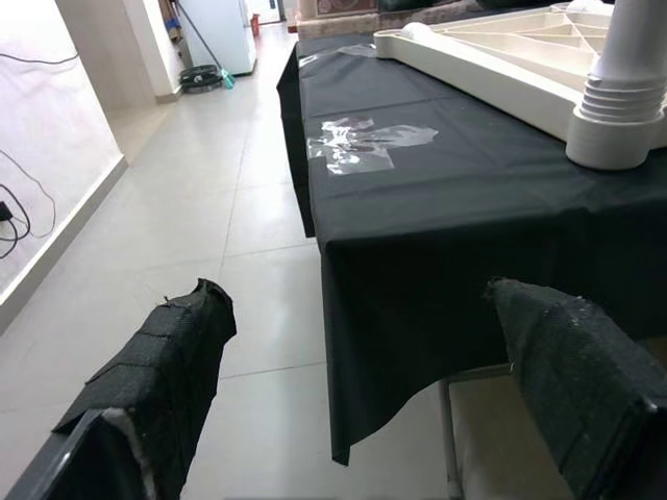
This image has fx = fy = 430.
I want to know how far the surface at column 541, row 30 is from the camera. Use inches. A rough figure will do.
24
The surface at column 602, row 328 further away than the surface at column 631, row 266? Return a boolean.
False
From this vantage point, how far off is the surface at column 536, row 174? Use inches. A rough figure will do.
13
I'd like the distance from the camera to the surface at column 572, row 195. Use inches. A rough figure will do.
12
Find the distance between the surface at column 344, row 83 and the camera. Use inches. A rough figure will do.
25
What distance is there between the surface at column 631, row 266 and the surface at column 541, row 30? Use inches. A rough figure will do.
19
